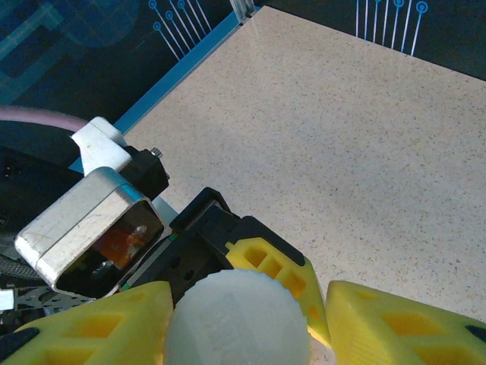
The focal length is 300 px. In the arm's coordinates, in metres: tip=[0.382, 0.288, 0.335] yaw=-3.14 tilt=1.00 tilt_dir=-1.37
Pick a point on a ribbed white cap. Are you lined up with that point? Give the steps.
Ribbed white cap: at (237, 323)
Spot straight below the gripper: (248, 296)
Gap right in the image: about 0.002 m
Gap up in the image: about -0.009 m
Image right, in the arm's axes = (cos(yaw), sin(yaw)) = (cos(-3.14), sin(-3.14)) = (-1.000, -0.002)
Image up, in the arm's axes = (-sin(yaw), cos(yaw)) = (0.002, -1.000)
Move = gap right * image right + gap up * image up = 0.002 * (-1.000, -0.002) + (-0.009) * (0.002, -1.000) = (-0.002, 0.009) m
Goal = tip + move = (0.382, 0.288) + (-0.002, 0.009) = (0.380, 0.297) m
Length of the move = sqrt((-0.002)^2 + 0.009^2) = 0.009 m
Lined up (within 0.02 m)? 0.009 < 0.02, so yes
